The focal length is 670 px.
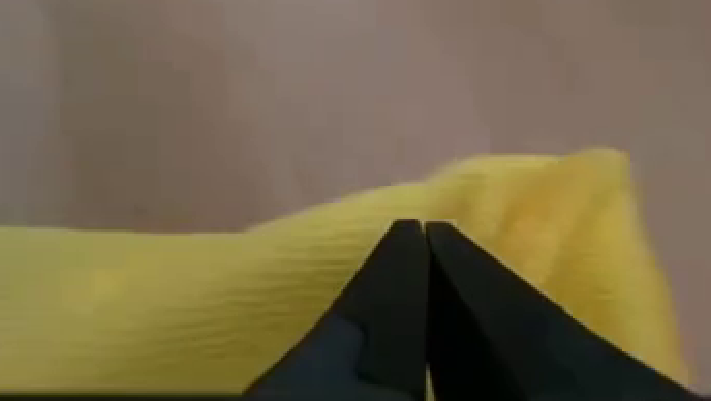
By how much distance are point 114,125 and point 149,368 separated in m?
0.066

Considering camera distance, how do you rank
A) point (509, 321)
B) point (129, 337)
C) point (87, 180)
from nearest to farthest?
point (509, 321)
point (129, 337)
point (87, 180)

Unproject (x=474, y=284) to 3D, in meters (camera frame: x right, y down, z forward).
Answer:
(0.014, 0.010, 0.081)

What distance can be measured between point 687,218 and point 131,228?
128mm

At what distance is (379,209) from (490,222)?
0.92 inches

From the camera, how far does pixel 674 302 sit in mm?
146

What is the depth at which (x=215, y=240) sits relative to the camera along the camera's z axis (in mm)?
140

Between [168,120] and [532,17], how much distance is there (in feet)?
0.325

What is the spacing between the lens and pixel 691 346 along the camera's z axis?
0.143 metres

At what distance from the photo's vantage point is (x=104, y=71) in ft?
0.566

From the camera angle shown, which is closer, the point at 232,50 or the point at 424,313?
the point at 424,313

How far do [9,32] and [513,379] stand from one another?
0.560ft

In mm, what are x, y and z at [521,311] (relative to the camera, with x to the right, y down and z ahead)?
(18, 12, 74)

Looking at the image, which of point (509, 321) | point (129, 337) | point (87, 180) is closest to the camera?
point (509, 321)

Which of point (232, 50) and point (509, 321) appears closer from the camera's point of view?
point (509, 321)

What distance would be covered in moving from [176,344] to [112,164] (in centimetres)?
5.4

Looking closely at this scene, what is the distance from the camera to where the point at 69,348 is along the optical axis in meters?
0.132

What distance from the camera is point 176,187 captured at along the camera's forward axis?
16.0 cm

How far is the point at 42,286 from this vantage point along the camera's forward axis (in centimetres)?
13.8

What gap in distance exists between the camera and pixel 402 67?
171 mm

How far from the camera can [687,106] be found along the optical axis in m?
0.165

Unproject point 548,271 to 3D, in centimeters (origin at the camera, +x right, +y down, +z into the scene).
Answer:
(3.9, 1.4, 13.8)

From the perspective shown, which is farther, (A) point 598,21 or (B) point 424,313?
(A) point 598,21
